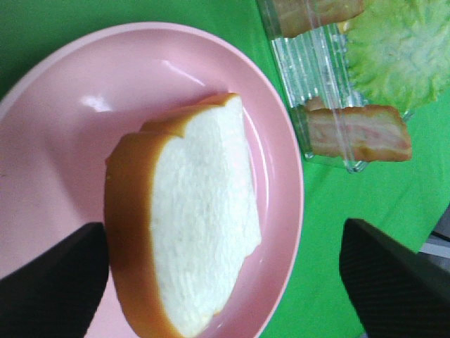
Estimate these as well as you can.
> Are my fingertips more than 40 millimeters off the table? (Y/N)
Y
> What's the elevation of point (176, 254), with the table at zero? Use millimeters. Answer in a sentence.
Relative to the table, the height of point (176, 254) is 90 millimeters.
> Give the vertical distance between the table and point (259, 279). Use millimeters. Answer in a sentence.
Measured up from the table, point (259, 279) is at 16 millimeters.
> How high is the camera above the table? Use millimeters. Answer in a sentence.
The lens's height over the table is 190 millimeters.
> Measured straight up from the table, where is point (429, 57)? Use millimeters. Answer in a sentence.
Measured up from the table, point (429, 57) is at 68 millimeters.
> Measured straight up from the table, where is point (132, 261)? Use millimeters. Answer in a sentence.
Relative to the table, the height of point (132, 261) is 88 millimeters.
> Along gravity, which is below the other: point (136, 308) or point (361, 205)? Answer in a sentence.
Of point (136, 308) and point (361, 205), point (361, 205) is lower.
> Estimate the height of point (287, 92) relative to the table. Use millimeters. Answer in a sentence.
Measured up from the table, point (287, 92) is at 0 millimeters.
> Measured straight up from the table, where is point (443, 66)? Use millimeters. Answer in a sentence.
Measured up from the table, point (443, 66) is at 75 millimeters.
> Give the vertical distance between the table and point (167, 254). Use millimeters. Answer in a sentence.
Relative to the table, the height of point (167, 254) is 91 millimeters.
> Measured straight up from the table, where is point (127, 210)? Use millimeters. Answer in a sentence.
Relative to the table, the height of point (127, 210) is 87 millimeters.
